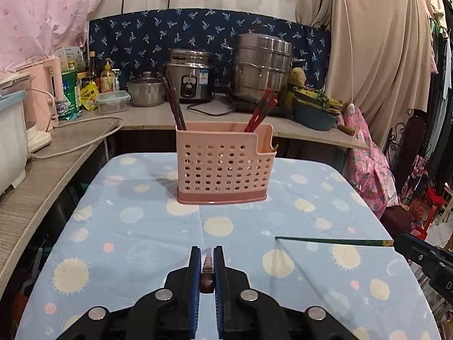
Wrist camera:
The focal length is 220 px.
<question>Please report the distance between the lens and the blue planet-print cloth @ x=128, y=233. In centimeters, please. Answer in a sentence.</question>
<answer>Seen from the camera, the blue planet-print cloth @ x=128, y=233 lies at a depth of 35.1 centimeters.</answer>
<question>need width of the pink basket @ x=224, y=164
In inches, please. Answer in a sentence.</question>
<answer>The pink basket @ x=224, y=164 is roughly 7.2 inches across.</answer>
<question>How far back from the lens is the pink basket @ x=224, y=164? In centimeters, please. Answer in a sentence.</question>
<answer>The pink basket @ x=224, y=164 is at a depth of 38.7 centimeters.</answer>
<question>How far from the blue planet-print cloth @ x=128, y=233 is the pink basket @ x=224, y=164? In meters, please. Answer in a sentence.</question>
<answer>The straight-line distance between the pink basket @ x=224, y=164 and the blue planet-print cloth @ x=128, y=233 is 0.208 meters.</answer>
